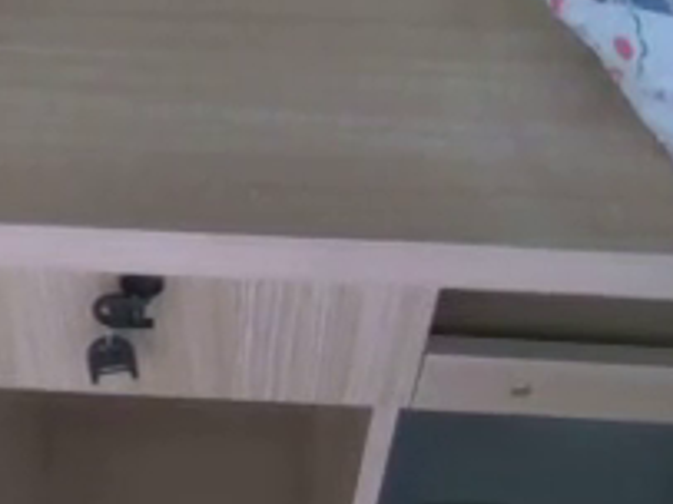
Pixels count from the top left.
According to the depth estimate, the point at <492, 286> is 49.8 centimeters from the camera.
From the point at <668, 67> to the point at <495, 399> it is 20.2 centimeters.
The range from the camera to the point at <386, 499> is 114.6 centimeters.
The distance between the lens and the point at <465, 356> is 56.4 centimeters.
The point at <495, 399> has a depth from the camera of 59.1 centimeters.
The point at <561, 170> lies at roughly 52.7 centimeters from the camera.
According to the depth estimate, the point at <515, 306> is 55.6 centimeters from the camera.
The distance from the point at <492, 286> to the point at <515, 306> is 6.2 centimeters.
